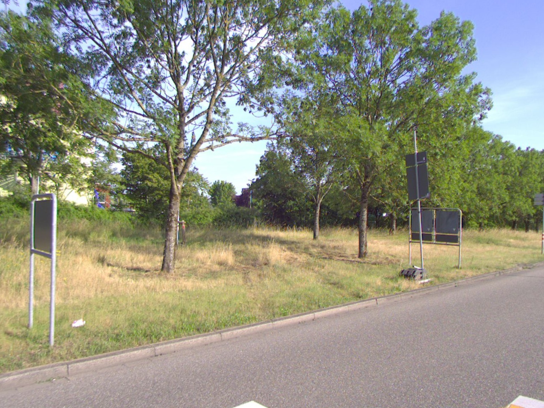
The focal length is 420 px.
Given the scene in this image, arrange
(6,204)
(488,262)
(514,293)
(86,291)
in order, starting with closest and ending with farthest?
(86,291) < (514,293) < (488,262) < (6,204)

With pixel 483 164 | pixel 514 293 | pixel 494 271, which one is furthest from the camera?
pixel 483 164

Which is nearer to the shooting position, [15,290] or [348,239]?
[15,290]

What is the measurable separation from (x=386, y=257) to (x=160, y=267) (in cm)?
995

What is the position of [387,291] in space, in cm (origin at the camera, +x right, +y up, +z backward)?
(245, -179, -911)

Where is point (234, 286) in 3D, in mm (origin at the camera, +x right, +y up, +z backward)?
(-811, -1692, -8876)

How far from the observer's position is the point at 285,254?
677 inches

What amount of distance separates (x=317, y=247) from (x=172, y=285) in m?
12.1

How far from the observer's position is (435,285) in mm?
10488

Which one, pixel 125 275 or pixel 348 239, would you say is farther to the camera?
pixel 348 239

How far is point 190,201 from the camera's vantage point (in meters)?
34.2

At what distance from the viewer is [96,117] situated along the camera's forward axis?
858 cm

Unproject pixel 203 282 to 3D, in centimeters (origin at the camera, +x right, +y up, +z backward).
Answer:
(-159, -174, -959)

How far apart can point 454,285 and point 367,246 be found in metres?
9.19

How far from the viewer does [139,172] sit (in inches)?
1163

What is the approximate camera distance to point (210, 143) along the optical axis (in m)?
11.7

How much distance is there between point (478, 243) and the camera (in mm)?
29413

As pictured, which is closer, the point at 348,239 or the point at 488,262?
the point at 488,262

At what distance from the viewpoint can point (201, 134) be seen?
10.6 metres

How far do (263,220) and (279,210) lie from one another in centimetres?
199

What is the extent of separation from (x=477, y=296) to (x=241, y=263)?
7176 mm

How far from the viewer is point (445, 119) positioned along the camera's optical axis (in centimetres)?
1578

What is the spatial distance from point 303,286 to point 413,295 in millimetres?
2430
